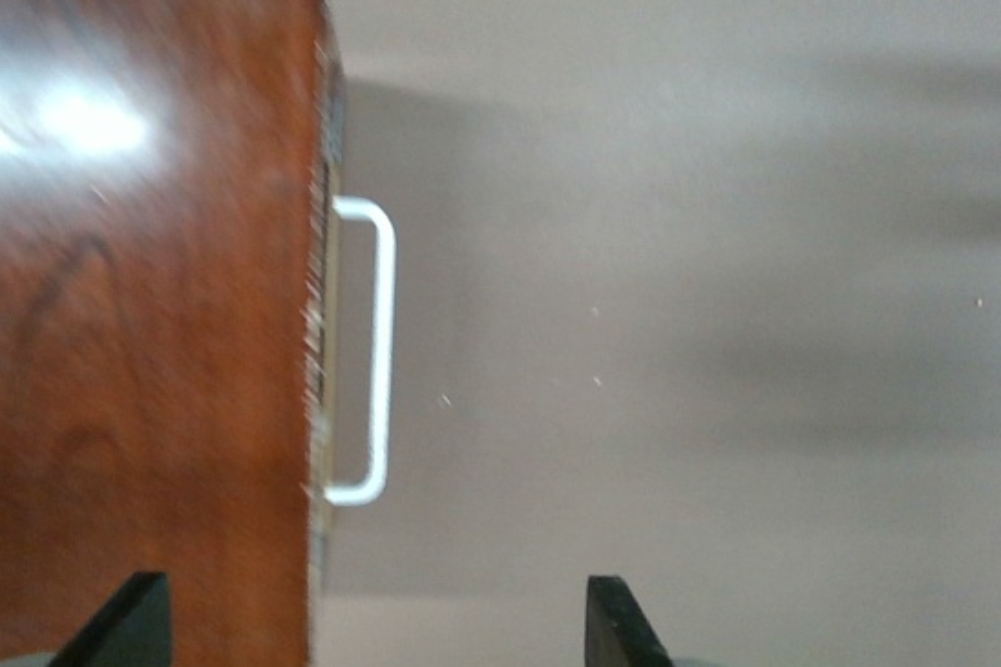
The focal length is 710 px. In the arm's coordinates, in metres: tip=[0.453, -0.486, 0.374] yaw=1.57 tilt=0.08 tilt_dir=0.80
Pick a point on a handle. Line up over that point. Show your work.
Handle: at (353, 209)
Spot straight below the gripper: (379, 382)
Error right in the image: about -0.010 m
Error up in the image: about 0.103 m
Image right, in the arm's axes = (cos(yaw), sin(yaw)) = (cos(1.57), sin(1.57)) = (0.001, 1.000)
Image up, in the arm's axes = (-sin(yaw), cos(yaw)) = (-1.000, 0.001)
Move = error right * image right + error up * image up = -0.010 * (0.001, 1.000) + 0.103 * (-1.000, 0.001) = (-0.103, -0.010) m
Goal = tip + move = (0.453, -0.486) + (-0.103, -0.010) = (0.350, -0.496) m
Length of the move = sqrt((-0.103)^2 + (-0.010)^2) = 0.103 m
Already lined up (within 0.02 m)? 0.103 >= 0.02, so no
